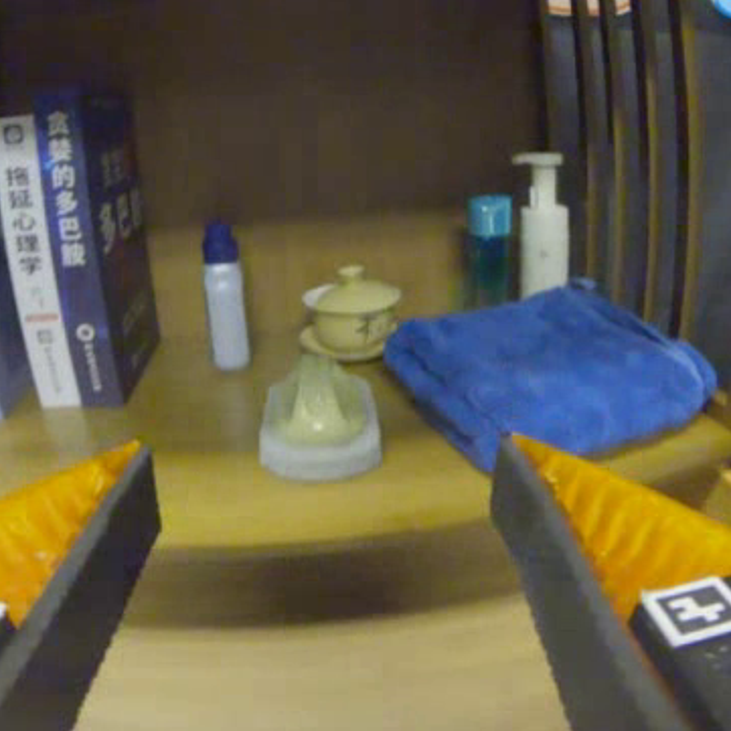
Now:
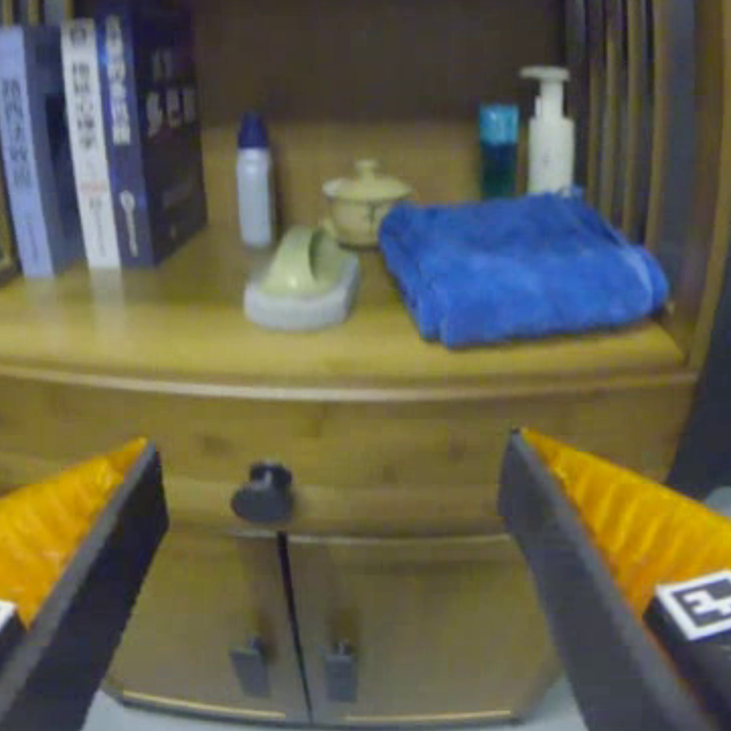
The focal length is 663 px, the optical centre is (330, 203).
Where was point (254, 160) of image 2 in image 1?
[224, 275]
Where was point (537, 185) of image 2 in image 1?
[535, 280]
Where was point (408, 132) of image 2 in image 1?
[379, 230]
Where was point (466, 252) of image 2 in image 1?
[510, 370]
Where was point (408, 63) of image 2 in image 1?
[378, 149]
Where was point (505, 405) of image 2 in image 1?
hidden
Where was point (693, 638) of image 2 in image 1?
on the gripper
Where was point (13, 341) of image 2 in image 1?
out of view
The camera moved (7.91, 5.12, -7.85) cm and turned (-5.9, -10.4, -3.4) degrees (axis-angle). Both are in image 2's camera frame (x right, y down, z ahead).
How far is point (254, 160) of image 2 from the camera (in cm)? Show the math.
Same point in image 1: (224, 275)
Lens distortion: too large to triangulate
Depth by eye ≈ 60.8 cm
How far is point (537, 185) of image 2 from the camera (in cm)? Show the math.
Same point in image 1: (535, 280)
Lens distortion: too large to triangulate
Depth by eye ≈ 60.1 cm
